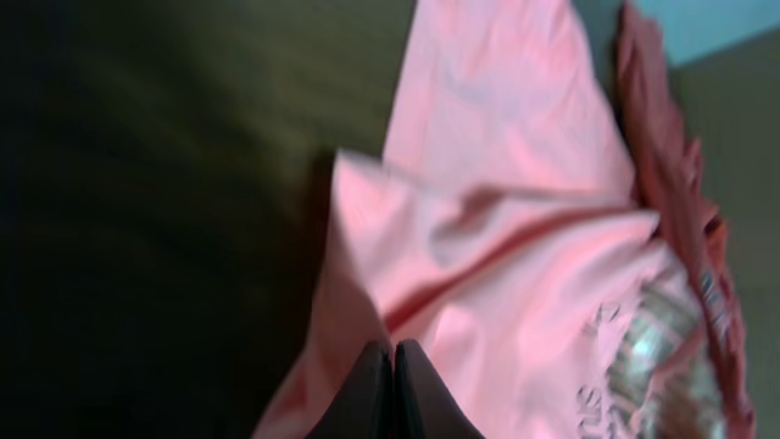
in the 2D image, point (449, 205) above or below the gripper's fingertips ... Above
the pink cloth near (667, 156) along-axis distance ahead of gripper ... 0.303 metres
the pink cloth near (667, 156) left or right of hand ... Right
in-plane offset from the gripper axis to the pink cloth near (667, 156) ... Right by 0.269 metres; down by 0.041 metres
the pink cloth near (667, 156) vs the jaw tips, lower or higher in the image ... Higher
